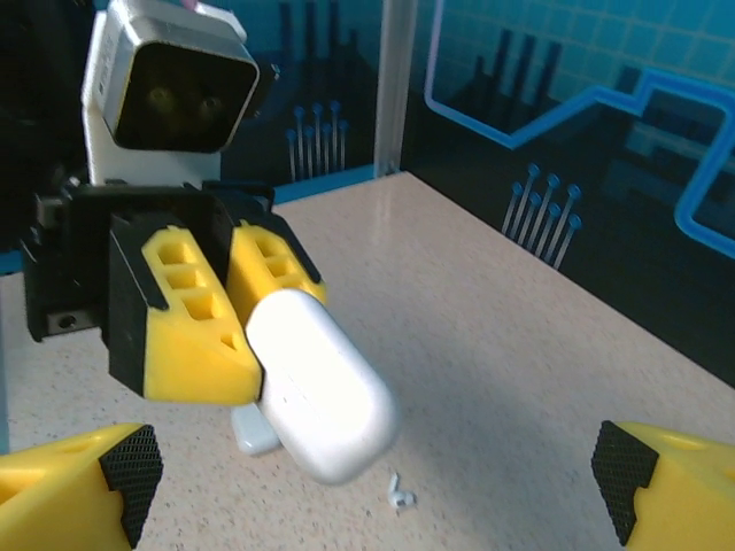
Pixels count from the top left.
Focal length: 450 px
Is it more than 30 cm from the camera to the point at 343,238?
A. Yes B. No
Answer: A. Yes
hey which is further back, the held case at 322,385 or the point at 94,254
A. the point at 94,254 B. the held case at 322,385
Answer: A. the point at 94,254
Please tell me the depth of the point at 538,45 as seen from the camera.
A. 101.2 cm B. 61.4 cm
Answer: B. 61.4 cm
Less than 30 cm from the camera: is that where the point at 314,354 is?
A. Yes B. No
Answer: A. Yes
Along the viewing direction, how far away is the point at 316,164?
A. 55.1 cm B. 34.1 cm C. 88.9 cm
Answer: C. 88.9 cm
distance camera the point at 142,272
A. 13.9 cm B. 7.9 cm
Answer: A. 13.9 cm
